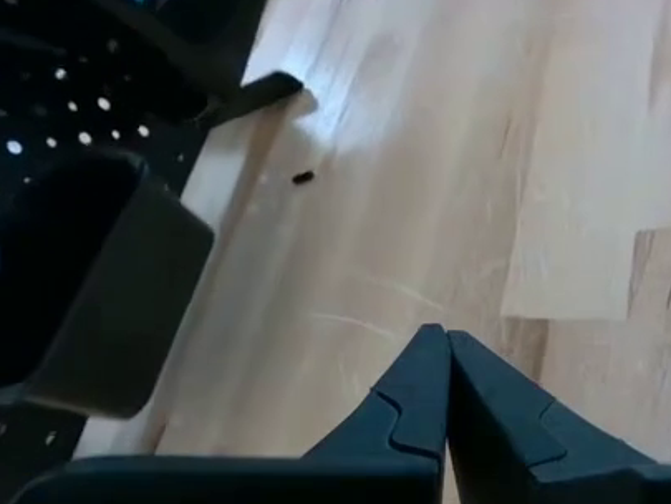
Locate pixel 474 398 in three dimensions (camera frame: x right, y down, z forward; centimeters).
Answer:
(2.0, 2.1, 7.5)

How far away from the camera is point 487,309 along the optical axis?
192 millimetres

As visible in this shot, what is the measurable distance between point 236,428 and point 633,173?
0.658ft

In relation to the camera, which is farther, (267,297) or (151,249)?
(267,297)

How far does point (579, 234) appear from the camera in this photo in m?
0.181

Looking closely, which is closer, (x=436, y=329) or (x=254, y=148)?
(x=436, y=329)

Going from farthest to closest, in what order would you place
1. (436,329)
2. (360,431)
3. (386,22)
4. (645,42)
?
(386,22) → (645,42) → (436,329) → (360,431)

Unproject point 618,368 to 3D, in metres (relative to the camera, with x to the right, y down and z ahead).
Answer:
(0.085, 0.035, 0.151)

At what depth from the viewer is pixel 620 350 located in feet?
0.503

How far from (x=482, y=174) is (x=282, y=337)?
4.76 inches

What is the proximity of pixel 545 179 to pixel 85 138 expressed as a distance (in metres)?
0.260

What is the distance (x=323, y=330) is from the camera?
24.5 centimetres

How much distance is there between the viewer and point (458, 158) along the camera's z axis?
24.0 centimetres

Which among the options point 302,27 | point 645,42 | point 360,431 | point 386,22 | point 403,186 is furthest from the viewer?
point 302,27

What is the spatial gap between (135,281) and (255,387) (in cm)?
7.4

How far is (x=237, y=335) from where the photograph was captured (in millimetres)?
287

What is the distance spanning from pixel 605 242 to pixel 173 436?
0.227 m

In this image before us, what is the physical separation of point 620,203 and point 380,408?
0.480 ft

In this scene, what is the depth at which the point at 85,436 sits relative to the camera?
0.338 meters

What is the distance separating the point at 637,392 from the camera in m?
0.145

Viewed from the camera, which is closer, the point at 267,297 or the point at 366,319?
the point at 366,319

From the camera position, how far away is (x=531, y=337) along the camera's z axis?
0.574 feet

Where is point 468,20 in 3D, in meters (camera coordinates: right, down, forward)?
(0.072, -0.126, 0.287)
